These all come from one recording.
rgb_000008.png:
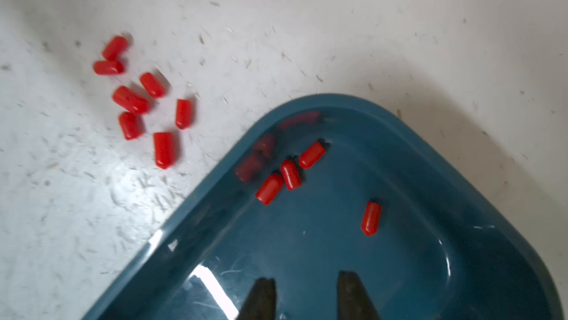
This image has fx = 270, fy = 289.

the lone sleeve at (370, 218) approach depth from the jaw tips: 7 cm.
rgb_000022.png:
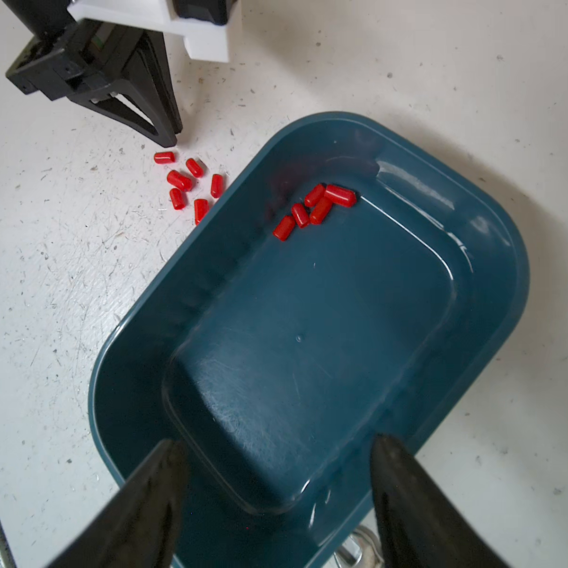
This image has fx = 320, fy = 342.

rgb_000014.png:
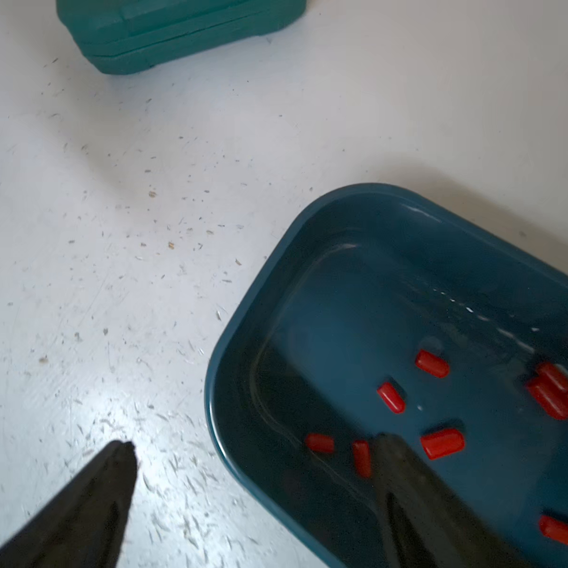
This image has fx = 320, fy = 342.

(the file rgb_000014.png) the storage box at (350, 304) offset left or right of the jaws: Right by 7 cm.
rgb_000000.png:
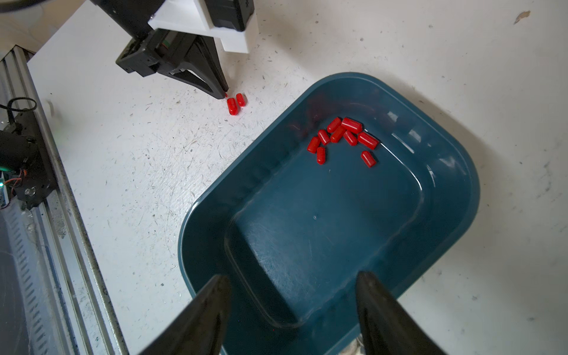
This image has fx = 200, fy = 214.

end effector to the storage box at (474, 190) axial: 7 cm.
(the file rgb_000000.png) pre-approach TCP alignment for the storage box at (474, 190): Right by 14 cm, up by 1 cm.
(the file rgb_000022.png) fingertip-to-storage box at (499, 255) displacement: Right by 13 cm, up by 2 cm, forward by 10 cm.
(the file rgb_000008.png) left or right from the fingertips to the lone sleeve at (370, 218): Right.
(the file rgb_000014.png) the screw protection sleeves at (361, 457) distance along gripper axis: 7 cm.
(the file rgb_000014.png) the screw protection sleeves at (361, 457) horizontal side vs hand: Right.
